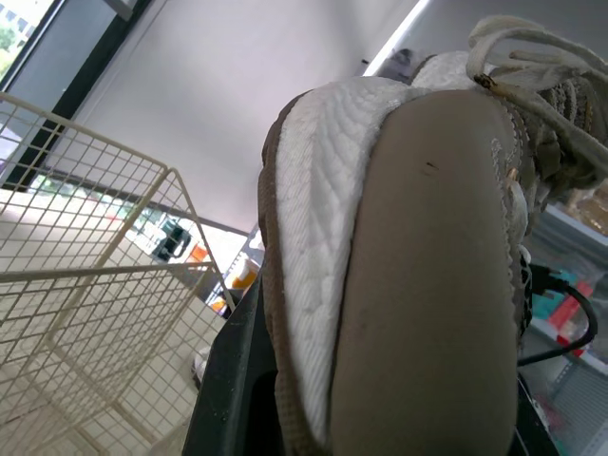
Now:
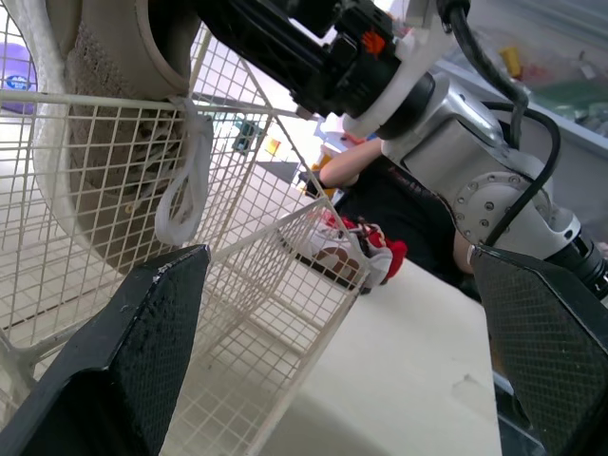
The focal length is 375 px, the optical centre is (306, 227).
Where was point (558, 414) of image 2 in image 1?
on the gripper
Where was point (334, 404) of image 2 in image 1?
out of view
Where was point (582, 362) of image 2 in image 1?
on the gripper
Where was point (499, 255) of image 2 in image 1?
on the gripper
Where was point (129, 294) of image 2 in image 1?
on the gripper
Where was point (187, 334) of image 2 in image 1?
on the gripper
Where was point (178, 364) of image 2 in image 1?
on the gripper
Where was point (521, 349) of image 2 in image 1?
on the gripper
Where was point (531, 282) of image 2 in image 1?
on the gripper
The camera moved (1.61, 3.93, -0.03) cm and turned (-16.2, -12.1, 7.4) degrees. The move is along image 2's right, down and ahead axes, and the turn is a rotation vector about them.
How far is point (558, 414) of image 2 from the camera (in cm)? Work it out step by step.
In image 1: it moves with the camera, so can't triangulate
Depth ≈ 6.5 cm
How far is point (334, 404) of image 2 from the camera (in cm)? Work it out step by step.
In image 1: out of view, so can't triangulate
Depth ≈ 31.4 cm
